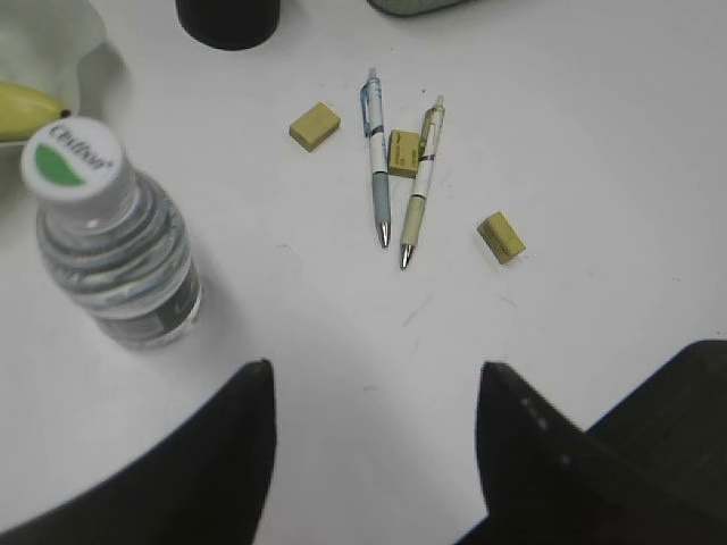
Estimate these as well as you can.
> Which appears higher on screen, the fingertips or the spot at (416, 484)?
In the shot, the fingertips appear higher than the spot at (416, 484).
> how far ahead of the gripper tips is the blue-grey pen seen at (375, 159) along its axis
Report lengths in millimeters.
298 mm ahead.
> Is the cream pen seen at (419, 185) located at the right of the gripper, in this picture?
Yes
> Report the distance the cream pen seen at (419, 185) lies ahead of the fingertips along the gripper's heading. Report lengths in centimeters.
Around 28.9 cm to go.
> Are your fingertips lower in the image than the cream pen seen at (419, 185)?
Yes.
